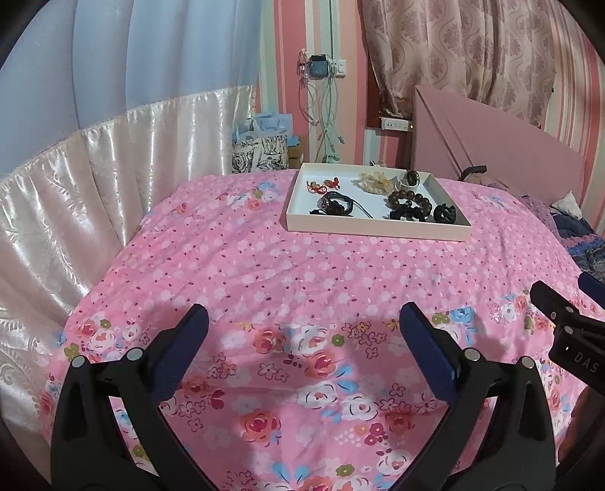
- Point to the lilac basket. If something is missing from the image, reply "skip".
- skip
